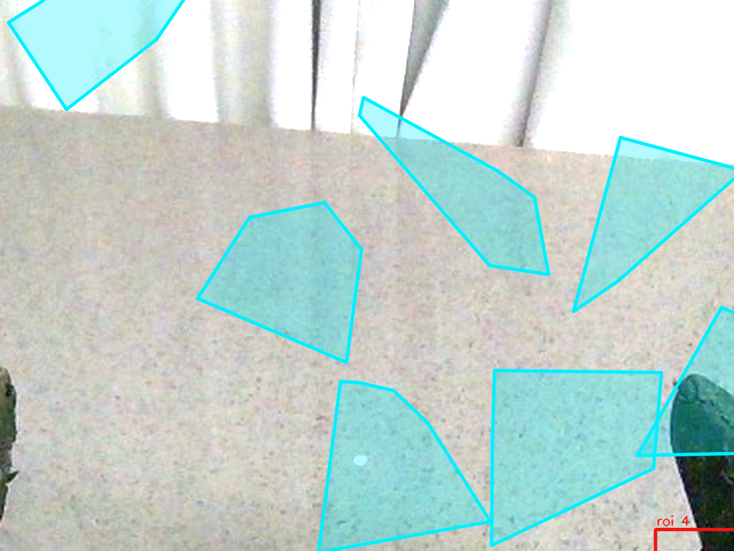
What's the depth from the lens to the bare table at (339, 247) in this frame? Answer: 545 millimetres
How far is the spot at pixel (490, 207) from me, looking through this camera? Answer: 593 millimetres
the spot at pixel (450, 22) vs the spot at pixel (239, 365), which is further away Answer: the spot at pixel (450, 22)
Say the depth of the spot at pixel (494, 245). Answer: 554 millimetres
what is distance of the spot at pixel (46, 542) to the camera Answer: 347 millimetres
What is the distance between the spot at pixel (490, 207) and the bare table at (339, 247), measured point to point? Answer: 123 millimetres
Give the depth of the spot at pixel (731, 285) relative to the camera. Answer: 525 millimetres
